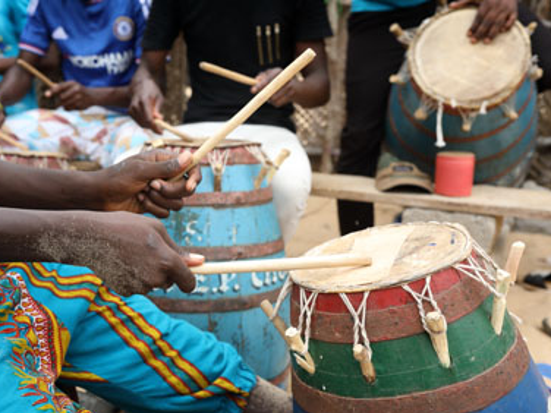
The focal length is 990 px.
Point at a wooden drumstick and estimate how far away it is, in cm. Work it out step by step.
Location: (282, 264)
Opposite edges: (189, 268), (371, 259)
Size in pixels = √((371 - 189)² + (268 - 259)²) = 182 px
Physical size ≈ 25.2 cm
Distance = focal length · physical size / size in pixels = 990 · 25.2 / 182 = 137.1 cm
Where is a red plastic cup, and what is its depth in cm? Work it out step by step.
Location: (455, 173)
Opposite edges: (453, 196), (457, 153)
Size in pixels = √((457 - 453)² + (196 - 153)²) = 43 px
Physical size ≈ 10.7 cm
Distance = focal length · physical size / size in pixels = 990 · 10.7 / 43 = 246.3 cm
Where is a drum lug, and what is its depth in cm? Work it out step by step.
Location: (438, 336)
Opposite edges: (433, 312), (447, 368)
Size in pixels = √((447 - 433)² + (368 - 312)²) = 58 px
Physical size ≈ 7.5 cm
Distance = focal length · physical size / size in pixels = 990 · 7.5 / 58 = 128.0 cm
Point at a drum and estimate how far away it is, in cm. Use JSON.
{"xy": [229, 236], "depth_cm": 184.1}
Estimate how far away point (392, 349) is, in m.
1.323
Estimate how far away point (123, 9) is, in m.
2.757
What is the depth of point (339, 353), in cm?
135.2
